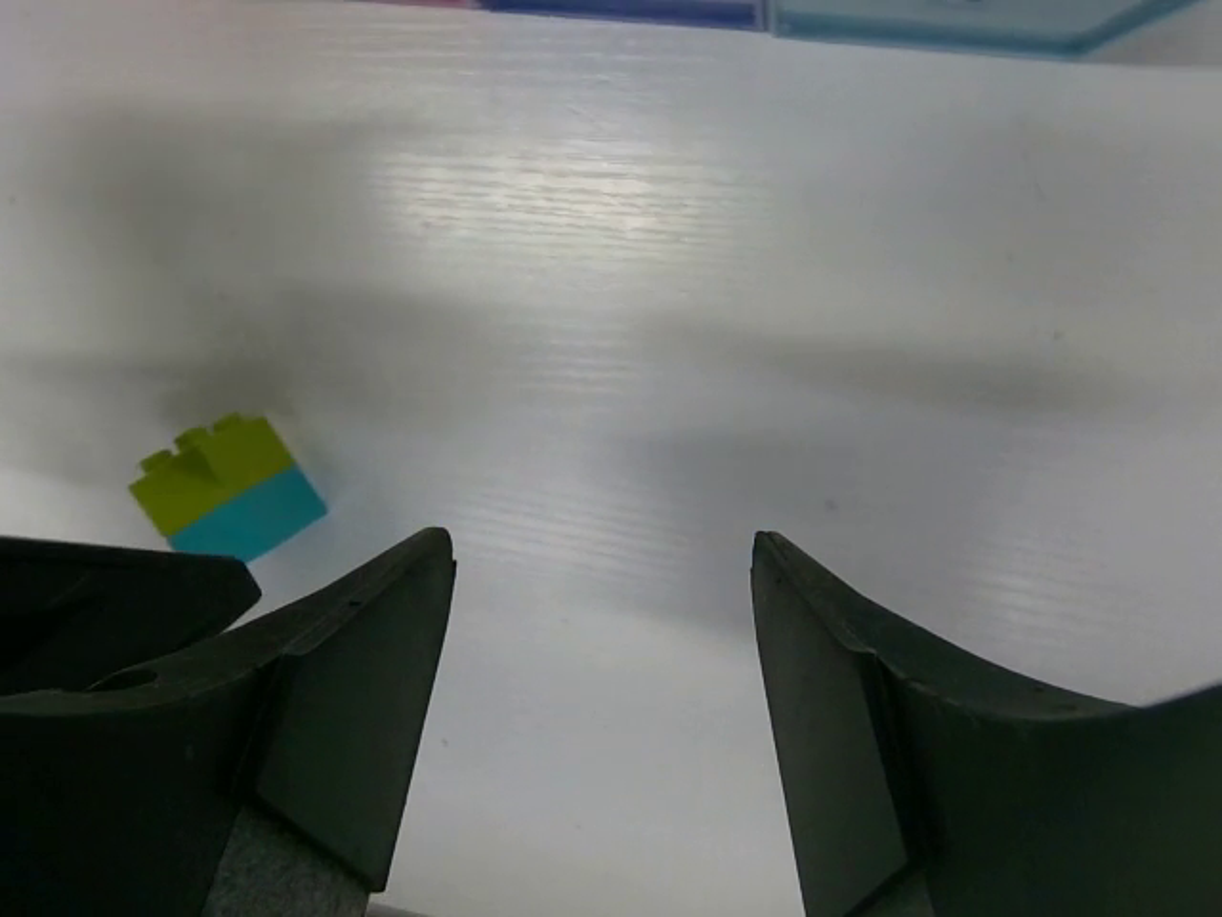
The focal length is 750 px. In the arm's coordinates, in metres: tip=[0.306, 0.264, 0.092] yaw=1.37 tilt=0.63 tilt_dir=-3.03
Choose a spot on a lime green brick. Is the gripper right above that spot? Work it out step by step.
Lime green brick: at (218, 463)
Where the gripper would land: (666, 450)
Gap right in the image: about -0.133 m
Gap up in the image: about -0.005 m
Image right, in the arm's axes = (cos(yaw), sin(yaw)) = (cos(1.37), sin(1.37)) = (0.199, 0.980)
Image up, in the arm's axes = (-sin(yaw), cos(yaw)) = (-0.980, 0.199)
Move = gap right * image right + gap up * image up = -0.133 * (0.199, 0.980) + (-0.005) * (-0.980, 0.199) = (-0.022, -0.131) m
Goal = tip + move = (0.306, 0.264) + (-0.022, -0.131) = (0.284, 0.133) m
Distance to move = sqrt((-0.022)^2 + (-0.131)^2) = 0.133 m
Lined up (within 0.02 m)? 0.133 >= 0.02, so no
